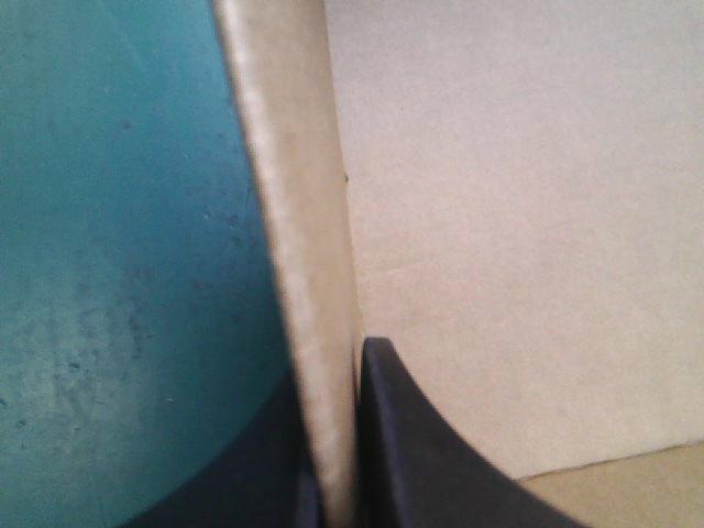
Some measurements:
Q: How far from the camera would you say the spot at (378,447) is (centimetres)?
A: 8
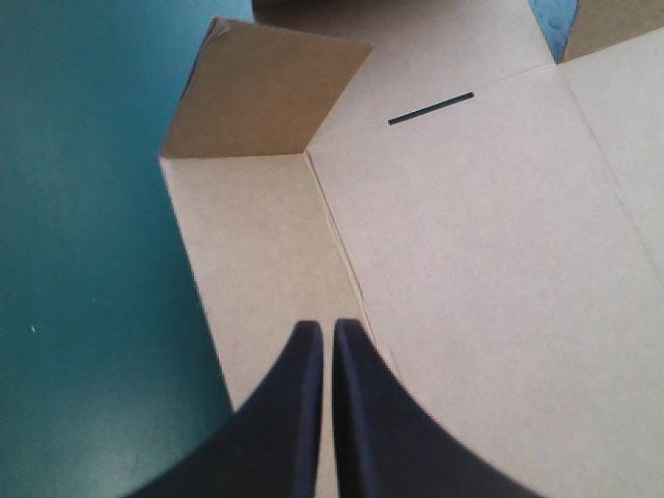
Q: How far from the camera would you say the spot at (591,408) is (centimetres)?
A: 31
